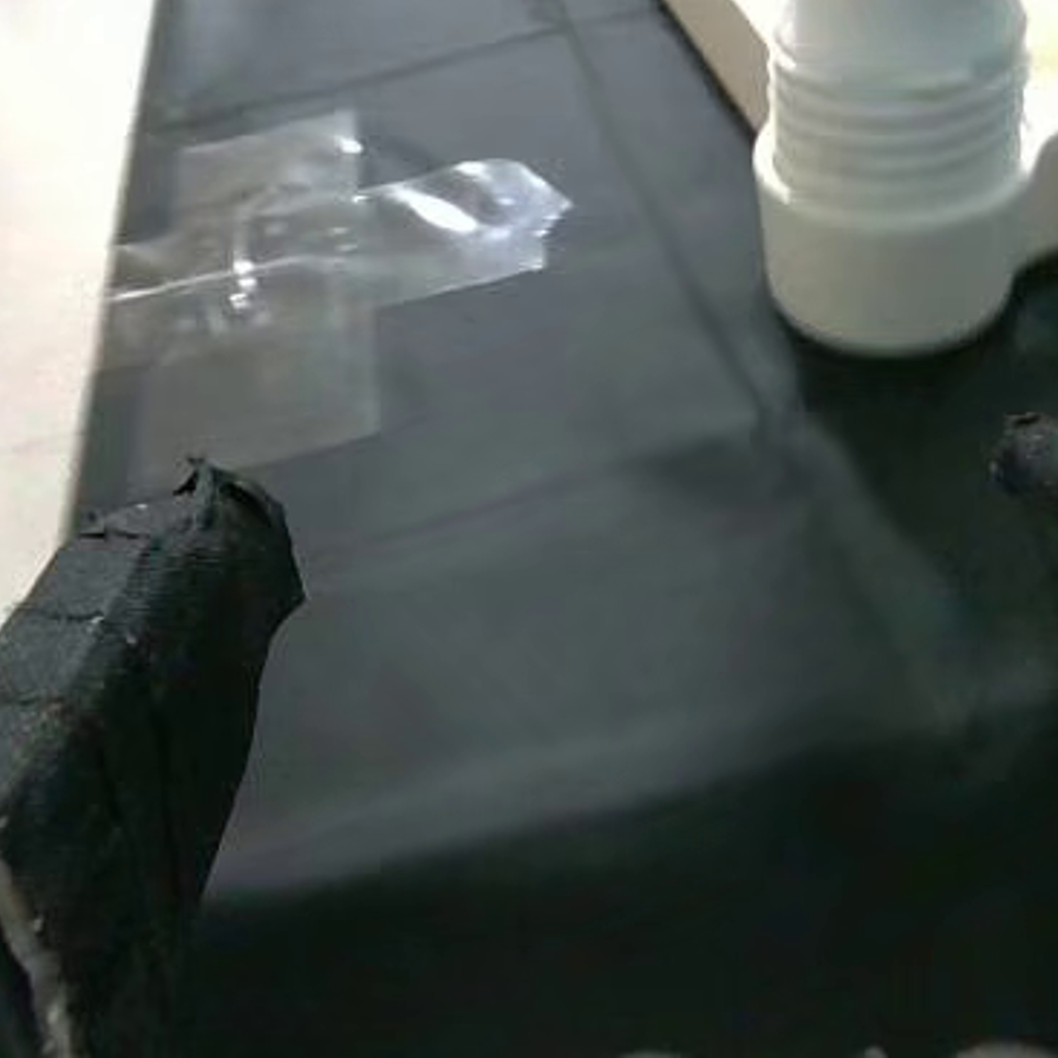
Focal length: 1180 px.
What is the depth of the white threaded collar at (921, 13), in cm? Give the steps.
Actual size ≈ 4.4 cm
Edge pixels: (783, 13), (1025, 14)
Size in pixels = √((1025 − 783)² + (14 − 13)²) = 242 px
Distance from the camera = focal length × actual size / size in pixels = 1180 × 4.4 / 242 = 21.5 cm
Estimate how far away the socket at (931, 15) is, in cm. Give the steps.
Actual size ≈ 4.3 cm
Edge pixels: (783, 14), (1022, 16)
Size in pixels = √((1022 − 783)² + (16 − 14)²) = 239 px
Distance from the camera = focal length × actual size / size in pixels = 1180 × 4.3 / 239 = 21.2 cm
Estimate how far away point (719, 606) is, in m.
0.208
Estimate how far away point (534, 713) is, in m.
0.198
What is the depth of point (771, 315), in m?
0.263
